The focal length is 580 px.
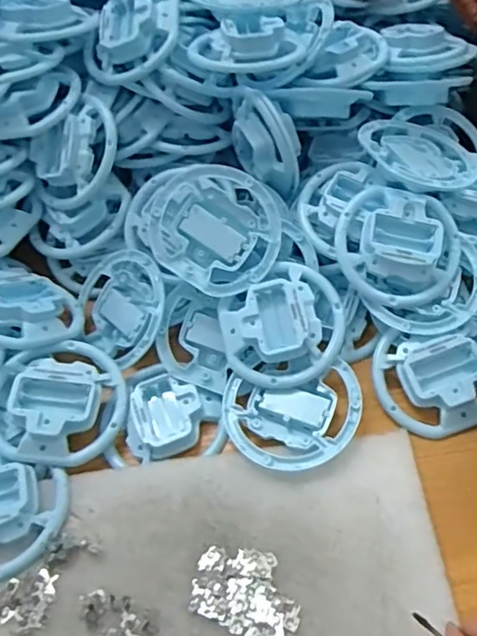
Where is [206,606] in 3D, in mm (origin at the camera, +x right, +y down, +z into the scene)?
(-20, 188, 378)

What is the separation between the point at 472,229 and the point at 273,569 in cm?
32.6

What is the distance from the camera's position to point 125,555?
407mm

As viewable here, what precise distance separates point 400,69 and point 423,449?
1.147ft

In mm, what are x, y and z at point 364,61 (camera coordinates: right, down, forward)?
(117, -236, 521)

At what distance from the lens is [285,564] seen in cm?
38.8

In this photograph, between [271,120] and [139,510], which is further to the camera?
[271,120]

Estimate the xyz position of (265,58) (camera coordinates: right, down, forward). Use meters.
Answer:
(0.024, -0.221, 0.489)

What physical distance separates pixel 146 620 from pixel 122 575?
3.3 cm

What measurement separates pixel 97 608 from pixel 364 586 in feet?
0.58

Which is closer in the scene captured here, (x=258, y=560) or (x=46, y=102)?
(x=258, y=560)

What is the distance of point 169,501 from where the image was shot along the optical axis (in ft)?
1.40

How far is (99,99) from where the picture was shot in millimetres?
536

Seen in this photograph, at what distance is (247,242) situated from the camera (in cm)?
48.2

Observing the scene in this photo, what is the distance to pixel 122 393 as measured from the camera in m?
0.47

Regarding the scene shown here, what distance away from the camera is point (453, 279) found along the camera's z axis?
0.47 metres

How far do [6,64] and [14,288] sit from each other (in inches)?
7.58

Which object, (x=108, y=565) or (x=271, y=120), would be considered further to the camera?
(x=271, y=120)

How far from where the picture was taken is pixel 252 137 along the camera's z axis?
0.50 meters

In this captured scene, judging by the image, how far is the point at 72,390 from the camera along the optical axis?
45.2 centimetres

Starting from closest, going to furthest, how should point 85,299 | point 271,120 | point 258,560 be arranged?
1. point 258,560
2. point 271,120
3. point 85,299

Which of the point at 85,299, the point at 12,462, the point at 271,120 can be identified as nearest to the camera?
the point at 12,462

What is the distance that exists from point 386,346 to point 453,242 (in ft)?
0.34
